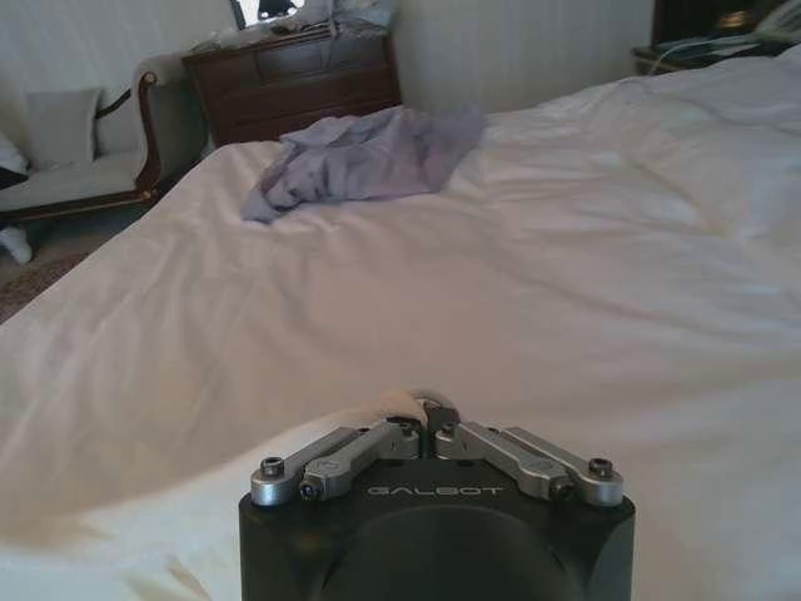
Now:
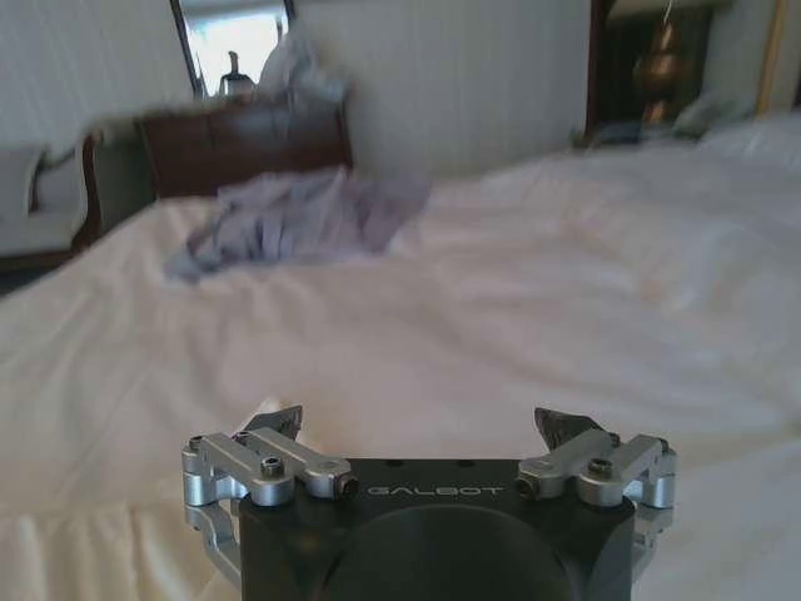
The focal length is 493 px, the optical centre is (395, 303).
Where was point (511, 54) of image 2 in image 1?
out of view
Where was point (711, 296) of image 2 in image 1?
[776, 229]
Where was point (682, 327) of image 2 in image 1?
[744, 260]
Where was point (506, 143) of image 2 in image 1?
[562, 63]
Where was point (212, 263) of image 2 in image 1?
[283, 204]
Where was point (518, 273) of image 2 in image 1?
[580, 209]
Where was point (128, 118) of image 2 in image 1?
[177, 56]
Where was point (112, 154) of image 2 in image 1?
[166, 95]
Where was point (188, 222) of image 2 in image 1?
[252, 162]
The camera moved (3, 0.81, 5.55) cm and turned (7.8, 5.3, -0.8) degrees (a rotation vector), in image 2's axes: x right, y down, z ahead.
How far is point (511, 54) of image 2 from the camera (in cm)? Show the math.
Match in image 1: out of view, so can't triangulate
Estimated depth ≈ 309.4 cm
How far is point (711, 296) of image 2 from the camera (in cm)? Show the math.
Match in image 1: (776, 229)
Lens distortion: small
With the camera's turn undone = (776, 229) rotated by (-7.8, -5.3, 0.8) degrees = (705, 304)
Disparity in y = 304 - 296 = 8 px, too small to triangulate
Estimated depth ≈ 53.4 cm
